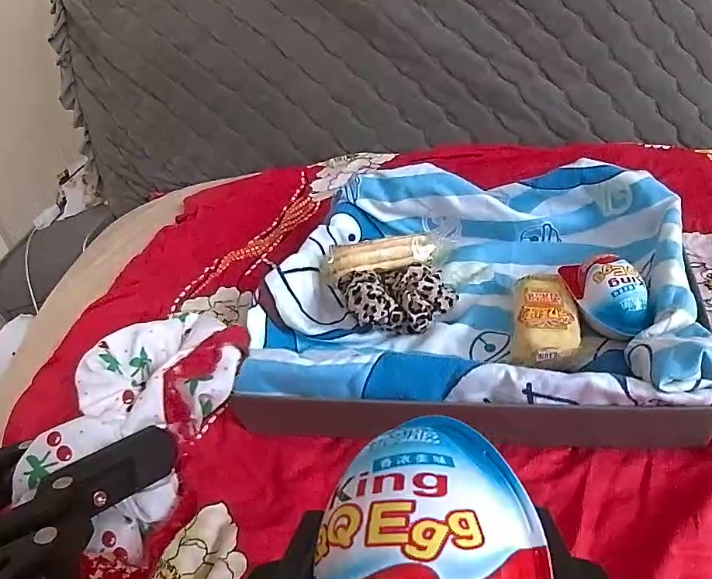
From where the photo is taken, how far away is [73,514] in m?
0.11

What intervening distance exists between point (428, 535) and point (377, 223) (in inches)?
14.42

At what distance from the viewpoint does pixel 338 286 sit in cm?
33.6

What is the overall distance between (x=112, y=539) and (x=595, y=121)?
26.85 inches

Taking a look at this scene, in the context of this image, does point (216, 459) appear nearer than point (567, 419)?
No

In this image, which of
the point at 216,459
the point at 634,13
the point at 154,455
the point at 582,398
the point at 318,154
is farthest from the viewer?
the point at 318,154

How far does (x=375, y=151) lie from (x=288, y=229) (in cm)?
25.0

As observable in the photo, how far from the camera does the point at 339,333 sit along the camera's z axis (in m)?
0.33

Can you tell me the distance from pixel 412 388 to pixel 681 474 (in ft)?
0.50

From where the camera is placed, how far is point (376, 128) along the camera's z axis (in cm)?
66.5

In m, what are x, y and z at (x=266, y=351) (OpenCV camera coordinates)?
(-0.055, 0.036, 0.287)

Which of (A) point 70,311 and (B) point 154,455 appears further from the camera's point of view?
(A) point 70,311

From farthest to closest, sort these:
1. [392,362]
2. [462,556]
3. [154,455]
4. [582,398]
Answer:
[392,362] → [582,398] → [154,455] → [462,556]

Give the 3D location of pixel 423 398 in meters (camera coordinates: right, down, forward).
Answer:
(0.035, 0.057, 0.243)

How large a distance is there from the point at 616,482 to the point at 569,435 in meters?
0.04

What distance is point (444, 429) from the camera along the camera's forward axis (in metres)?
0.10

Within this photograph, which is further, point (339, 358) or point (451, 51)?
point (451, 51)

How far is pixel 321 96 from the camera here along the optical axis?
65.7cm

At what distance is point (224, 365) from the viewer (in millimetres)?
164

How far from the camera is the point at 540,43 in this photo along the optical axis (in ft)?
1.80

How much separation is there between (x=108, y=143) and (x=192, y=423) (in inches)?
31.21

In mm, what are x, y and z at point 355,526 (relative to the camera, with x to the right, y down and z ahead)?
(-1, 42, 77)

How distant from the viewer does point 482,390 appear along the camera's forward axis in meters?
0.23
